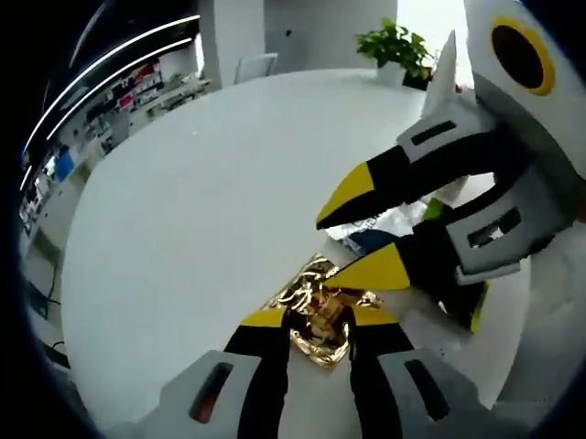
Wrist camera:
Operator: please estimate depth for the spot at [182, 305]
I need it in centimeters. Roughly is fine. Reply in plain English.
Robot: The image puts the spot at [182, 305] at a depth of 12 cm.
Operator: In this picture, how far from the camera is the spot at [149, 219]? I need it in centimeters. Roughly is fine. Reply in plain English.
Robot: In this image, the depth of the spot at [149, 219] is roughly 18 cm.
Operator: So how far away from us is the spot at [217, 212] in this picture? I need it in centimeters. Roughly is fine. Reply in plain English.
Robot: The depth of the spot at [217, 212] is 18 cm.
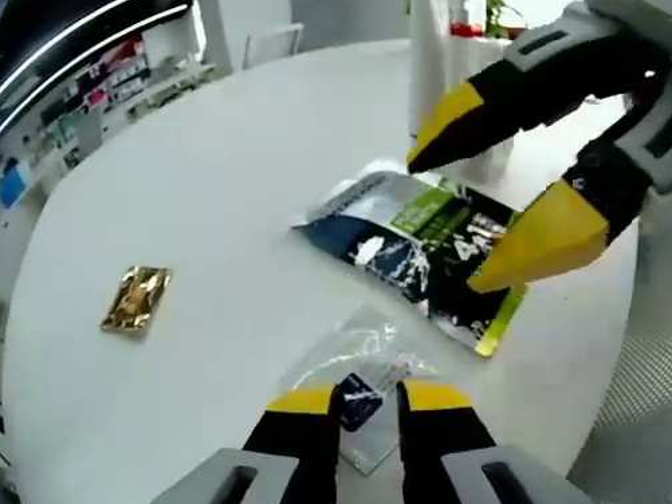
Operator: please estimate depth for the spot at [246, 405]
I need it in centimeters. Roughly is fine. Reply in plain English.
Robot: The image puts the spot at [246, 405] at a depth of 12 cm.
Operator: In this picture, how far from the camera is the spot at [482, 375]? I need it in centimeters. Roughly is fine. Reply in plain English.
Robot: In this image, the depth of the spot at [482, 375] is roughly 11 cm.
Operator: So how far away from us is the spot at [474, 233] in this picture? I need it in centimeters. Roughly is fine. Reply in plain English.
Robot: The depth of the spot at [474, 233] is 17 cm.
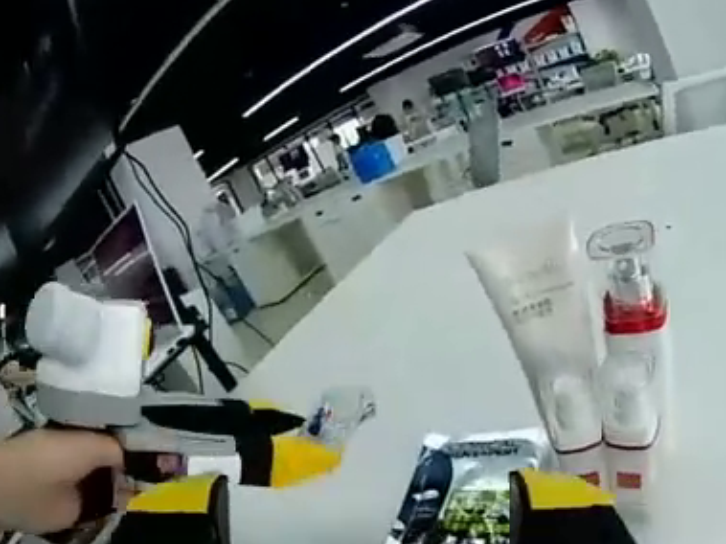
Operator: please estimate depth for the spot at [179, 196]
I need it in centimeters. Roughly is fine. Reply in plain English.
Robot: The image puts the spot at [179, 196] at a depth of 406 cm.
Operator: In this picture, how far from the camera is the spot at [407, 355]? I need it in centimeters. Roughly is fine. Reply in plain English.
Robot: In this image, the depth of the spot at [407, 355] is roughly 51 cm.
Operator: So how far away from us is the spot at [265, 474] in this picture? I need it in centimeters. Roughly is fine. Reply in plain English.
Robot: The depth of the spot at [265, 474] is 21 cm.
